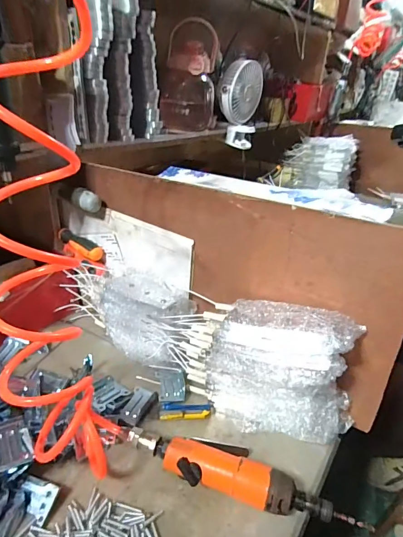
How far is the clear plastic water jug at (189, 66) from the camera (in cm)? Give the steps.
Edge pixels: (193, 16), (186, 131)
Actual size across the line of sight ≈ 26.3 cm
Size in the image = sqrt((193 - 186)^2 + (131 - 16)^2) = 115 px
Focal length ≈ 360 px
Depth = focal length * actual size / size in the image = 360 * 26.3 / 115 = 82.3 cm
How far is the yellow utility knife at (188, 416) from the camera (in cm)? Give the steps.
Edge pixels: (159, 417), (210, 414)
Actual size across the line of sight ≈ 6.8 cm
Size in the image = sqrt((210 - 159)^2 + (417 - 414)^2) = 51 px
Depth = focal length * actual size / size in the image = 360 * 6.8 / 51 = 48.0 cm
